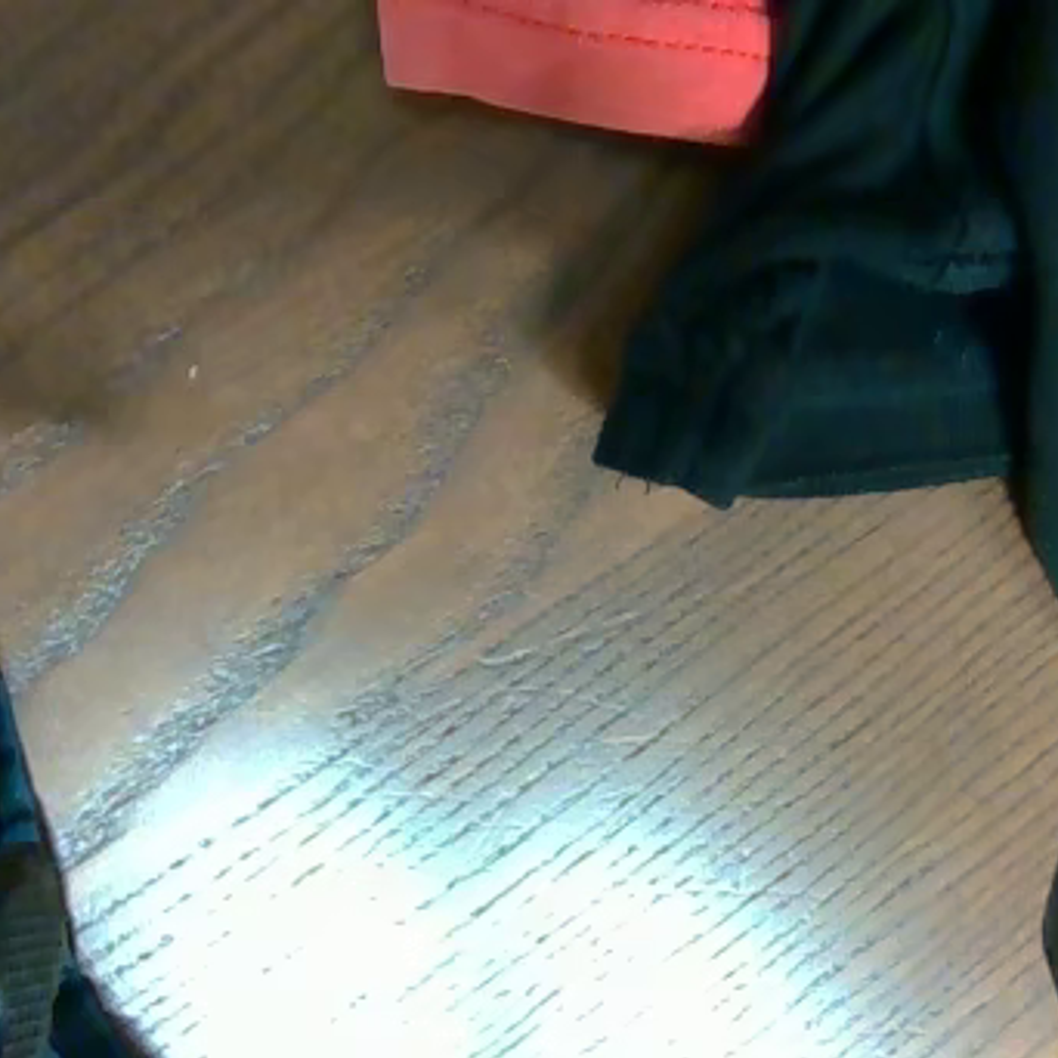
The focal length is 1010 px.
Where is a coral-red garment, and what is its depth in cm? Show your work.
Location: (648, 66)
Edge pixels: (385, 71), (765, 71)
Size in pixels = 765 − 385 = 380 px
True size ≈ 5.4 cm
Distance = focal length × true size / size in pixels = 1010 × 5.4 / 380 = 14.4 cm
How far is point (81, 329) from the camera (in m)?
0.148
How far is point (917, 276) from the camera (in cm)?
14.8
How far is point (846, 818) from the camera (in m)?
0.189
